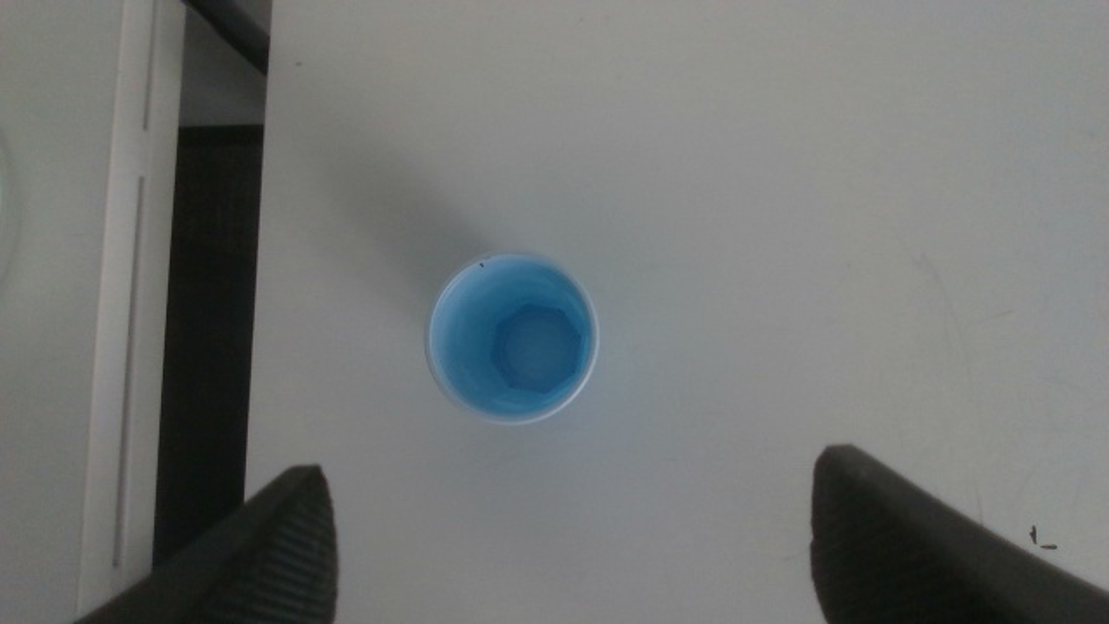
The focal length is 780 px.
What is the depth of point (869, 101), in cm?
39.0
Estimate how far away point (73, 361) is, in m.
0.404
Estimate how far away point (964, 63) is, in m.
0.387
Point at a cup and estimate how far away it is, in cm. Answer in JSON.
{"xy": [513, 318], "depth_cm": 39.0}
